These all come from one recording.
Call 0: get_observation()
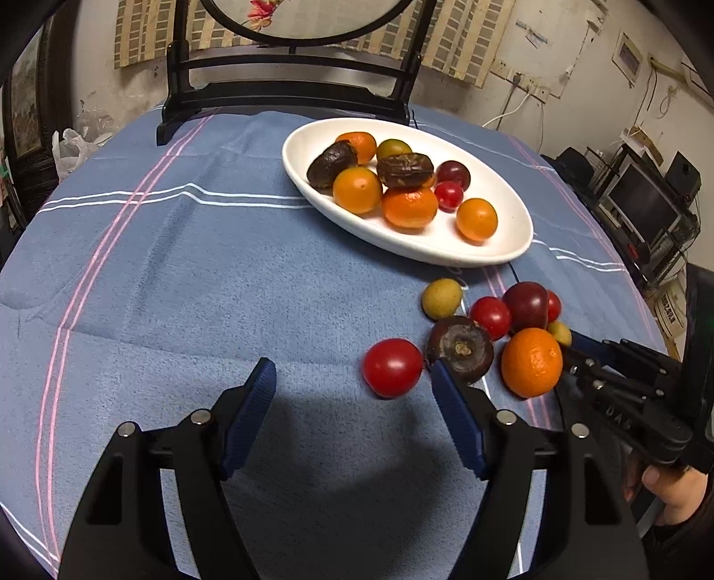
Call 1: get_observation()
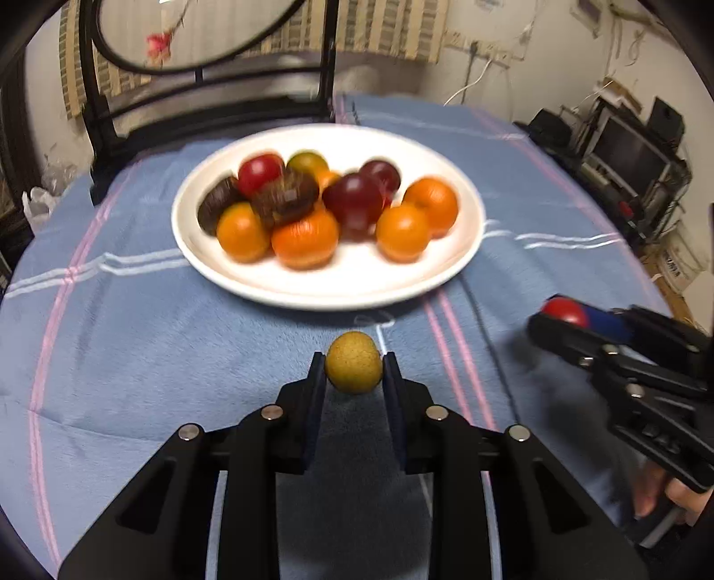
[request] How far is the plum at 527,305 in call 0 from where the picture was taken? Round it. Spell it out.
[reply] Sixteen centimetres
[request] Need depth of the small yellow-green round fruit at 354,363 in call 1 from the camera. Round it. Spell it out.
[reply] Eleven centimetres
